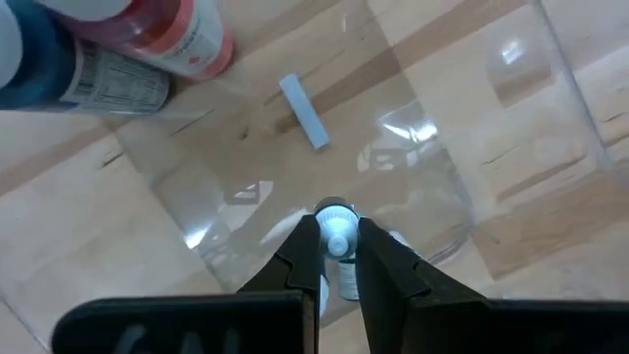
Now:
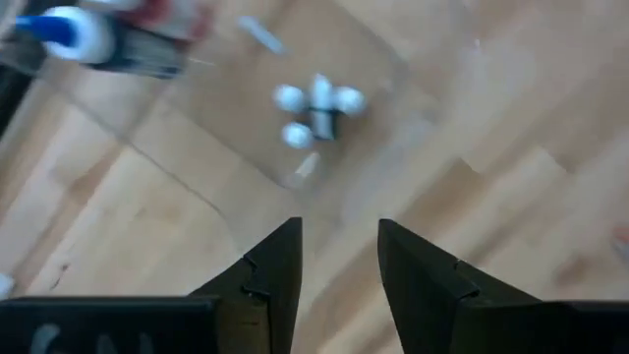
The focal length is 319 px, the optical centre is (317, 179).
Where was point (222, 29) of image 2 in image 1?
[248, 78]
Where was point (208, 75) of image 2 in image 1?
[202, 132]
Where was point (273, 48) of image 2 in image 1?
[311, 134]
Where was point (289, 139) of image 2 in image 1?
hidden
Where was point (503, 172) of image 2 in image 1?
out of view
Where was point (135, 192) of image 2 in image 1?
[15, 253]
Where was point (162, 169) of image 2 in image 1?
[76, 236]
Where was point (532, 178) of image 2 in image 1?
out of view
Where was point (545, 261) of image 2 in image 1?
out of view
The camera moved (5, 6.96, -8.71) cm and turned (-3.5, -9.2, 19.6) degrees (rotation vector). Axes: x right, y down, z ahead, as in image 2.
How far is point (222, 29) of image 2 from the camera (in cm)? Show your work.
Same point in image 1: (248, 78)
Lens distortion: small
With the camera's turn undone = (248, 78) rotated by (3.5, 9.2, -19.6) degrees = (266, 80)
Disparity in y = 80 - 29 = 51 px
Pixels from centre = 80 - 179 = -99 px
Depth = (focal length * move down - pixels from centre * move ahead) / disparity = (319 * 6.96 - (-99) * (-8.71)) / 51 = (2220.24 - 862.29) / 51 = 1357.95 / 51 = 26.6 cm
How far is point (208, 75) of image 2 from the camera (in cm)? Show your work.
Same point in image 1: (202, 132)
Lens distortion: small
With the camera's turn undone = (202, 132) rotated by (3.5, 9.2, -19.6) degrees = (244, 146)
Disparity in y = 146 - 75 = 71 px
Pixels from centre = 146 - 179 = -33 px
Depth = (focal length * move down - pixels from centre * move ahead) / disparity = (319 * 6.96 - (-33) * (-8.71)) / 71 = (2220.24 - 287.43) / 71 = 1932.81 / 71 = 27.2 cm
